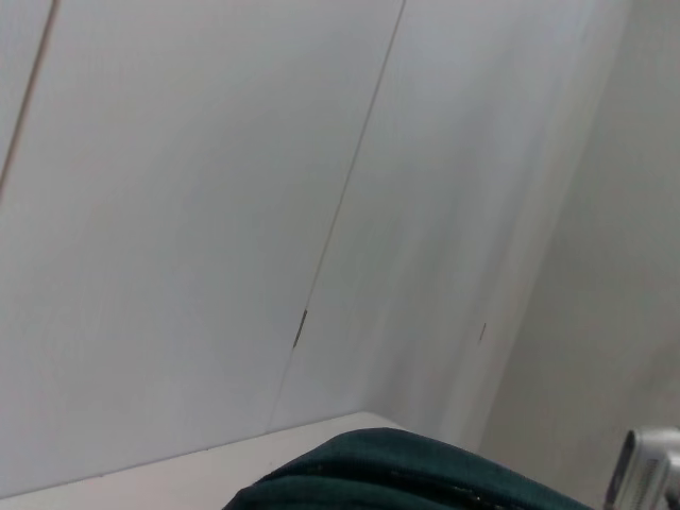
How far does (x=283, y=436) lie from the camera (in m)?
0.718

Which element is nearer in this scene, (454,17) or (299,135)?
(299,135)

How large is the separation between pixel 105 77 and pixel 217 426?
348 millimetres

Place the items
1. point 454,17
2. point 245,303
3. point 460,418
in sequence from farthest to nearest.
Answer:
point 460,418 > point 454,17 > point 245,303

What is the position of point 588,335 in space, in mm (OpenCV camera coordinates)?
(612, 185, 1565)

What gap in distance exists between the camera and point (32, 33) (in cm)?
35.7

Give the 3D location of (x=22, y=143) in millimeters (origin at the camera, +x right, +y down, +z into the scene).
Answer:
(-176, -65, 372)

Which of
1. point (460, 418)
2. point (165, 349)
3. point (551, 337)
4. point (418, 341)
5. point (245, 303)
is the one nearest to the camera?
point (165, 349)

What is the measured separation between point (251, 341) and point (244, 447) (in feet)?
0.378

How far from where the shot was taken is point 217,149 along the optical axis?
1.650ft

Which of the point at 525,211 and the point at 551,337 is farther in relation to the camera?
the point at 551,337

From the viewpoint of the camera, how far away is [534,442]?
159.9 centimetres

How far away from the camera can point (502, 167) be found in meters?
1.095

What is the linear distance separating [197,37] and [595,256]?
1343 millimetres

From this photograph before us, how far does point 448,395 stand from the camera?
125.5 centimetres

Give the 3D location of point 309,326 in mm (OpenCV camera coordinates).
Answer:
(-25, 75, 709)

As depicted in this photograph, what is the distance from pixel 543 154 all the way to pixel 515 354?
22.42 inches

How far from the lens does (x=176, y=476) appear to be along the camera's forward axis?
55.1 cm

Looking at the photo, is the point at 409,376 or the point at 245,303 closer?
the point at 245,303

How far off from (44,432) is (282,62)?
33.4 centimetres

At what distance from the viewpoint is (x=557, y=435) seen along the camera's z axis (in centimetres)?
157.7

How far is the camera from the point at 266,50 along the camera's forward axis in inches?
20.31

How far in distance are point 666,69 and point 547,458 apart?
96.8 centimetres
